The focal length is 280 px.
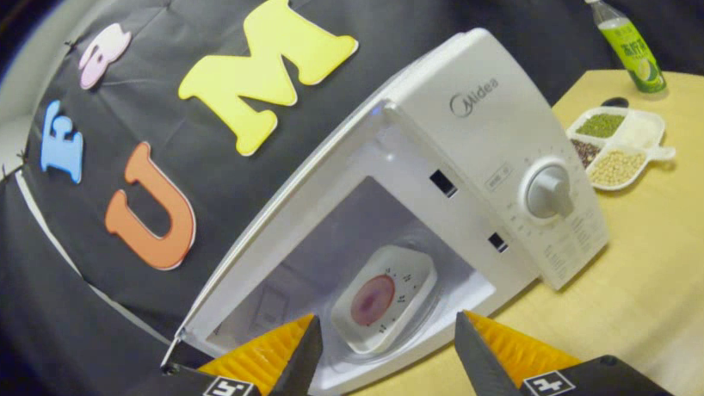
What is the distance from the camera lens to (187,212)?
582 millimetres

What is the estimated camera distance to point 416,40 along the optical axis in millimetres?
464

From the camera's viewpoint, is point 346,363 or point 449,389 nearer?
point 449,389

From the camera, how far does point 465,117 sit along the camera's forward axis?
0.130m

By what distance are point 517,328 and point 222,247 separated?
0.627m

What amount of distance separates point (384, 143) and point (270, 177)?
448 millimetres

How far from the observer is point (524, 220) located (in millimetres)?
153

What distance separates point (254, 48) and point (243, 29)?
75 mm

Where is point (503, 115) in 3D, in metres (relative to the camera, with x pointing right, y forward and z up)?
(0.083, 0.130, 0.054)

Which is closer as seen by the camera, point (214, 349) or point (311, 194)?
point (311, 194)

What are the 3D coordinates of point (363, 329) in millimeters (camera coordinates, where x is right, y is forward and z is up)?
(11, 300, -182)

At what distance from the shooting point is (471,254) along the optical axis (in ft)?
0.646

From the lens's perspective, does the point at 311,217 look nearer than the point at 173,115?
Yes

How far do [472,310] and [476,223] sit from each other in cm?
10.8

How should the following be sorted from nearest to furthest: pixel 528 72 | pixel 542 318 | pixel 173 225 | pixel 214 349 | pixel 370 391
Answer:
1. pixel 542 318
2. pixel 214 349
3. pixel 370 391
4. pixel 528 72
5. pixel 173 225

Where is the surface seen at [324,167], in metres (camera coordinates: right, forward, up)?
(-0.017, 0.165, 0.021)

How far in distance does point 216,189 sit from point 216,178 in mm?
29

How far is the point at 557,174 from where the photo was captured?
5.49 inches

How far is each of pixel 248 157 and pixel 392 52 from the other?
1.271 ft

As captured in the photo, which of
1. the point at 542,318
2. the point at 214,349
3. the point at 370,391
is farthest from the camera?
the point at 370,391

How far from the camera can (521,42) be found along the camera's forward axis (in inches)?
17.26

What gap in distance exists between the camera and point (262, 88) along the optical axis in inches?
20.22

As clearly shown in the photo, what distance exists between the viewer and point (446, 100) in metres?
0.127
